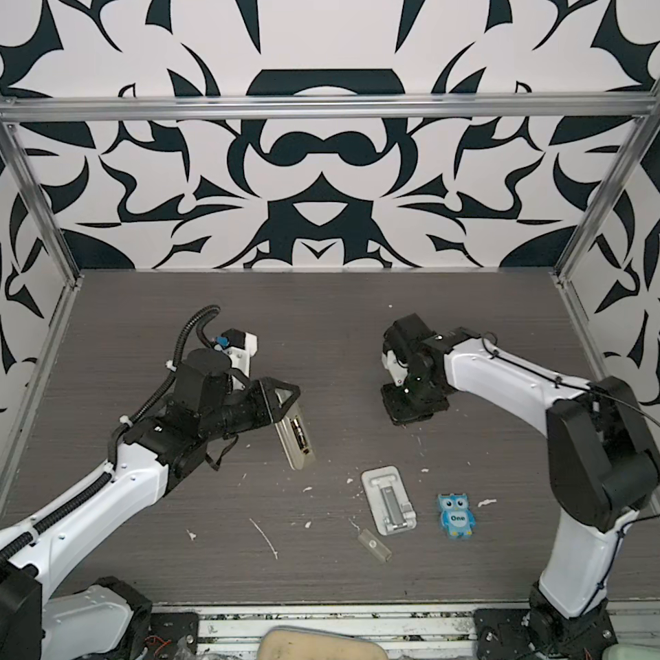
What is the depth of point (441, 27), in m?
0.86
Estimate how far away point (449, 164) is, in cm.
107.4
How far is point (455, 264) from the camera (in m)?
1.27
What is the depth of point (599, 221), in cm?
112.9
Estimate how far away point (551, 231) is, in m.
1.20
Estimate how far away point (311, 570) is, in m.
0.82
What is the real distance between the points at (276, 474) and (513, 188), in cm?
77.1
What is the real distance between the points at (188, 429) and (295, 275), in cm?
67.0
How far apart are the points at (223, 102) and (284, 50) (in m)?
0.15
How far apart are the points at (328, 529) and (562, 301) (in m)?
0.77
